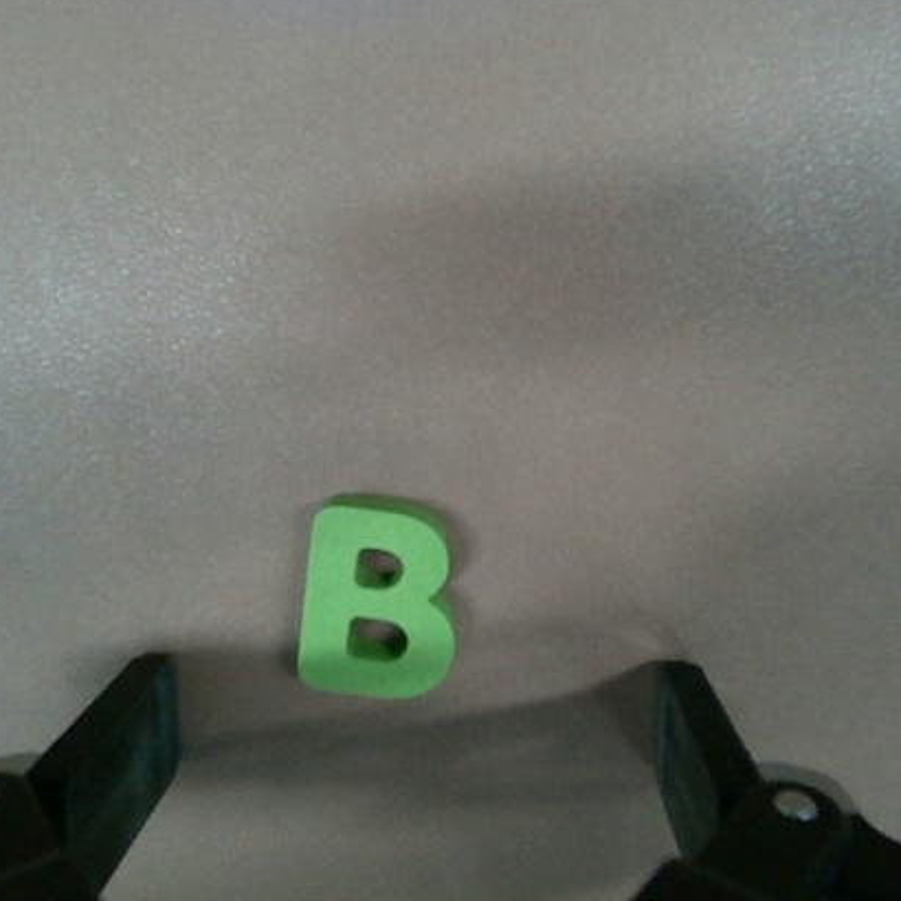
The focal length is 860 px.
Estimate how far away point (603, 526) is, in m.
0.140
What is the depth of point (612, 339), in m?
0.136
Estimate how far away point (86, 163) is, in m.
0.134
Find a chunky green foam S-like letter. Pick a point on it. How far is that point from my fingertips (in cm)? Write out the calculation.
Where the fingertips would meet: pixel (417, 705), depth ≈ 16.4 cm
Chunky green foam S-like letter: pixel (379, 625), depth ≈ 14.0 cm
Ahead = object depth - fingertip depth = 14.0 - 16.4 = -2.4 cm
Right of the fingertips ≈ -0.5 cm
Down from the fingertips ≈ -2.3 cm
Straight-line distance = √(ahead² + right² + down²) = √((-2.4)² + (-0.5)² + (-2.3)²) = 3.4 cm
